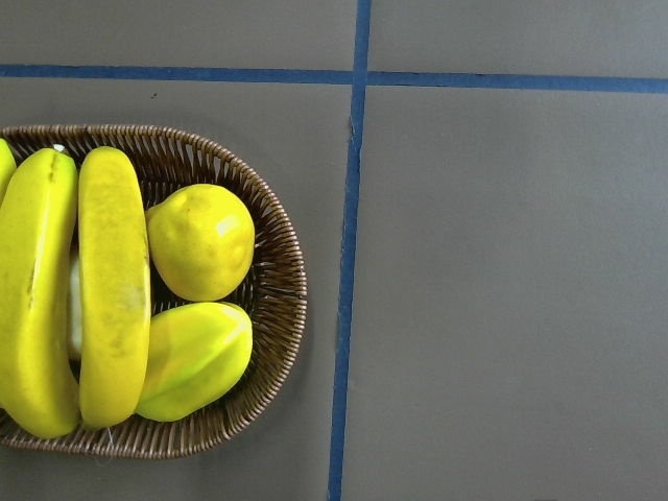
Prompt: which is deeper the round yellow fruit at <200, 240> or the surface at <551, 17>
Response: The surface at <551, 17> lies farther out.

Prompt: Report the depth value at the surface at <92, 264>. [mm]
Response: It's roughly 277 mm from the lens.

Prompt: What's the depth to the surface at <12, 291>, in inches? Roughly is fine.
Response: 11 in.

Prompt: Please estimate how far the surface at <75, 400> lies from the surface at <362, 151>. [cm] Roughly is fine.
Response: My estimate is 26 cm.

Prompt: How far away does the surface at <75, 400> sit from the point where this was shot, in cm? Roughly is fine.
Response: It's roughly 30 cm from the lens.

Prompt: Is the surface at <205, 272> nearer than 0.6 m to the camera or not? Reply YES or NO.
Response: YES

